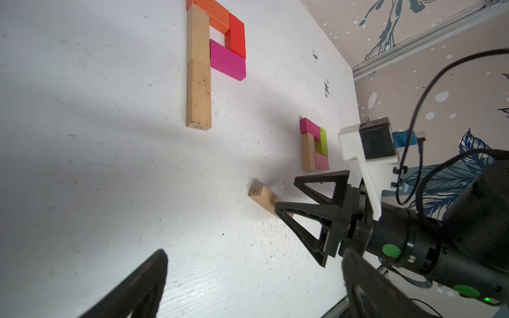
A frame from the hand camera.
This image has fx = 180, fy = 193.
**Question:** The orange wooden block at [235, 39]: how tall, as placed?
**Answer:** 1.6 cm

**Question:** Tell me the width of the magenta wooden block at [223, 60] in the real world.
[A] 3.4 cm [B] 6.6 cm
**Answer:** A

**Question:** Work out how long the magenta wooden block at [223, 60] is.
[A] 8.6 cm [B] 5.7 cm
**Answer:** B

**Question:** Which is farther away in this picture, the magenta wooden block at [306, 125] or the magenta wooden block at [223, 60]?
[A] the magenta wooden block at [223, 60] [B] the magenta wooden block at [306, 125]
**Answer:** B

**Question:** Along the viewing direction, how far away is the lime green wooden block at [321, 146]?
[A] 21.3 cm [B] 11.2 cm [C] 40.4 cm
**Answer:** C

